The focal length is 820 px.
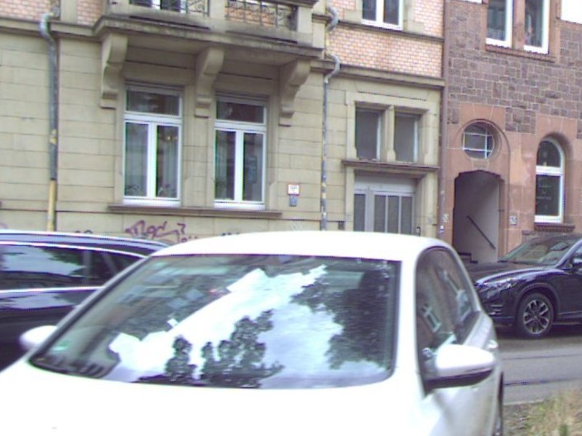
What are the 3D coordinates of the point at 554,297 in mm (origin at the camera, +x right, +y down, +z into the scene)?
(4238, 1222, 12682)

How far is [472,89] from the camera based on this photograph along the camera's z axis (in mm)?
17409

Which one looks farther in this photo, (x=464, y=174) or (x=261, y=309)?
(x=464, y=174)

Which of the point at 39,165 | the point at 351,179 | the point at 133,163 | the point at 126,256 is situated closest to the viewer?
the point at 126,256

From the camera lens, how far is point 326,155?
16039mm

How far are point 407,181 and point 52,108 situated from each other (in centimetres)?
707

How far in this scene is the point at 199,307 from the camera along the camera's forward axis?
4311 millimetres

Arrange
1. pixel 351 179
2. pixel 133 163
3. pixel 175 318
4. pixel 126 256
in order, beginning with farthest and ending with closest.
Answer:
pixel 351 179
pixel 133 163
pixel 175 318
pixel 126 256

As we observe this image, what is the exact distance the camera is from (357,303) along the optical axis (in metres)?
4.01

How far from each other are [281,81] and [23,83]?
4.34 m

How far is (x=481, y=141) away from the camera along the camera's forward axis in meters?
17.8

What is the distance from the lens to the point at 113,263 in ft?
11.9

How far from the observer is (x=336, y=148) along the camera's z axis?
1612cm

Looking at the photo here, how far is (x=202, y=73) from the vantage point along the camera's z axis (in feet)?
48.1

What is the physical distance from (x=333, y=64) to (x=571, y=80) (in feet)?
20.4

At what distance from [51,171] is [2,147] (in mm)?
822

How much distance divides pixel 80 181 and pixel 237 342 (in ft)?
34.4

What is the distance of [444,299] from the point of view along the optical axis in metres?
3.81

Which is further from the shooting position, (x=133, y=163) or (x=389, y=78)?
(x=389, y=78)

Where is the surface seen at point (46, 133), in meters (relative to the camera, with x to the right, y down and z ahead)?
(-3.93, -1.31, 13.95)

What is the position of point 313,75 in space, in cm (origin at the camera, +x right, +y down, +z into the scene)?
(46, -261, 1577)

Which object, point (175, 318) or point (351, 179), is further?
point (351, 179)

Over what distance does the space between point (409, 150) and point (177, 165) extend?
5.08 meters
